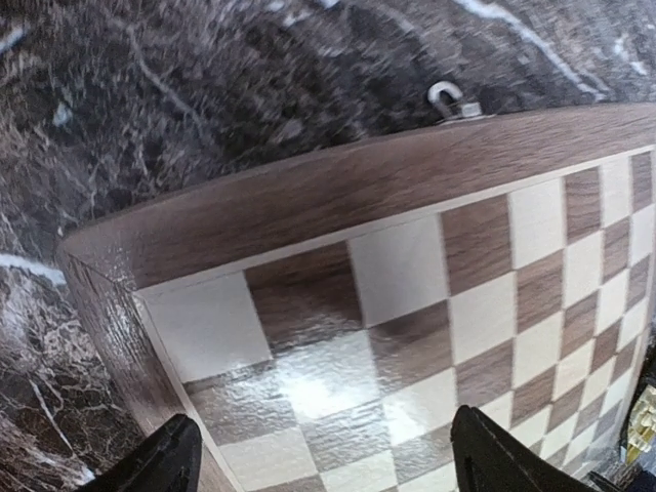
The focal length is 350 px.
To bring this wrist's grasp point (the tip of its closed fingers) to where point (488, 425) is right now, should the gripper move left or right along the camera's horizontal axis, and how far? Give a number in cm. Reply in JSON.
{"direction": "right", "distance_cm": 4.1}

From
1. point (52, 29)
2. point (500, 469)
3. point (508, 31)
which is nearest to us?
point (500, 469)

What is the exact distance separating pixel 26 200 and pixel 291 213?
10.4cm

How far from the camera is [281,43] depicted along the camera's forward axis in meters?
0.109

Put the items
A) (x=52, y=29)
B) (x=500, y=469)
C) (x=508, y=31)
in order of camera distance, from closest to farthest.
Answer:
(x=500, y=469), (x=52, y=29), (x=508, y=31)

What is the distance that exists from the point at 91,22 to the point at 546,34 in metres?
0.202

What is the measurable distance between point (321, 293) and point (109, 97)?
0.098m

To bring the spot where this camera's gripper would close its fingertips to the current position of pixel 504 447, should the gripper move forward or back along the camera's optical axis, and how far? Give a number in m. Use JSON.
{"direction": "back", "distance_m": 0.028}

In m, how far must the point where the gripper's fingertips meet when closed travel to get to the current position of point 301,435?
0.021

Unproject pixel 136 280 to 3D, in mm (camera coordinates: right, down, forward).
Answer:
(-47, 9, 83)

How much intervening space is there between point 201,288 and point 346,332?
0.044m

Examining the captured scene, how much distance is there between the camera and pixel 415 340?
0.110 m

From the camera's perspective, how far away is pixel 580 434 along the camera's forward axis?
0.169m

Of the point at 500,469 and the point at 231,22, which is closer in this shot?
the point at 500,469

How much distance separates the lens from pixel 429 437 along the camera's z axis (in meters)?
0.126

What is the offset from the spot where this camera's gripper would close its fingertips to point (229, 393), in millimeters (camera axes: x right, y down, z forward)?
(-30, -10, 5)

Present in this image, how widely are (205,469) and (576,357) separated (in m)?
0.178

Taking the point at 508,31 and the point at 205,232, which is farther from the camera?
the point at 508,31

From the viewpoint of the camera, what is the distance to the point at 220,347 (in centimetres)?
9.3

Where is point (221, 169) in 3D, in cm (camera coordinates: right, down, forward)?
(-3.3, -2.6, 11.5)

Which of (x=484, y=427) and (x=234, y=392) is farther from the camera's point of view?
(x=234, y=392)

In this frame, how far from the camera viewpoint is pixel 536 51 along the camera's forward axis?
5.09 inches

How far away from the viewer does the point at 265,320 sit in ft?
0.310

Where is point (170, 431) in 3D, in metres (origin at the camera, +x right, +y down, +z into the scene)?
(-0.039, 0.049, 0.079)

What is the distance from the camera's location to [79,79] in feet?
0.313

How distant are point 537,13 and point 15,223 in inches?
9.89

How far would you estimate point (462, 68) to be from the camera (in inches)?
4.88
